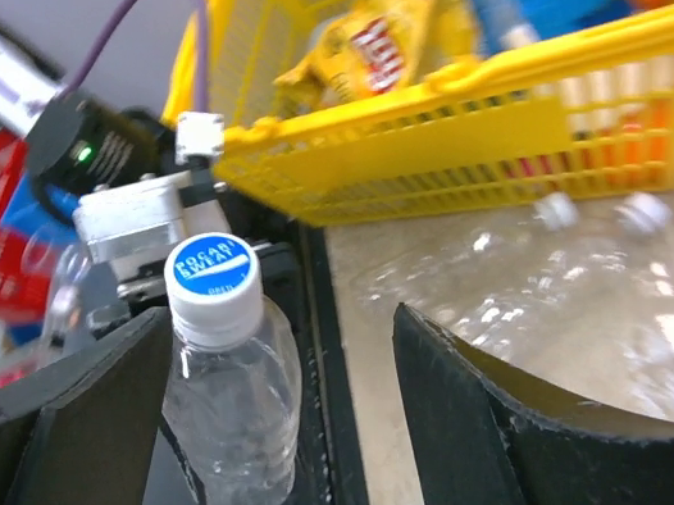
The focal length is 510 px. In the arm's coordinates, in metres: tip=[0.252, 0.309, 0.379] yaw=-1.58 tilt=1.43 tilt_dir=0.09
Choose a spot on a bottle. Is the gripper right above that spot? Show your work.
Bottle: at (433, 277)
Spot straight below the gripper: (547, 457)
Gap right in the image: about -0.067 m
Gap up in the image: about 0.181 m
Image right, in the arm's axes = (cos(yaw), sin(yaw)) = (cos(-1.58), sin(-1.58)) = (-0.009, -1.000)
Image up, in the arm's axes = (-sin(yaw), cos(yaw)) = (1.000, -0.009)
Move = gap right * image right + gap up * image up = -0.067 * (-0.009, -1.000) + 0.181 * (1.000, -0.009) = (0.182, 0.065) m
New position = tip + move = (0.252, 0.309) + (0.182, 0.065) = (0.434, 0.374) m
Distance to move = sqrt(0.182^2 + 0.065^2) = 0.193 m
Lined up (within 0.02 m)? 0.193 >= 0.02, so no
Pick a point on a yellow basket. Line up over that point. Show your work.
Yellow basket: at (493, 132)
Spot straight below the gripper: (547, 457)
Gap right in the image: about 0.045 m (measured parallel to the ground, though from here the point appears left of the landing spot)
Gap up in the image: about 0.202 m
Image right, in the arm's axes = (cos(yaw), sin(yaw)) = (cos(-1.58), sin(-1.58)) = (-0.009, -1.000)
Image up, in the arm's axes = (-sin(yaw), cos(yaw)) = (1.000, -0.009)
Move = gap right * image right + gap up * image up = 0.045 * (-0.009, -1.000) + 0.202 * (1.000, -0.009) = (0.202, -0.047) m
New position = tip + move = (0.252, 0.309) + (0.202, -0.047) = (0.454, 0.262) m
Distance to move = sqrt(0.202^2 + (-0.047)^2) = 0.207 m
Lined up before moving (within 0.02 m)? 0.207 >= 0.02, so no
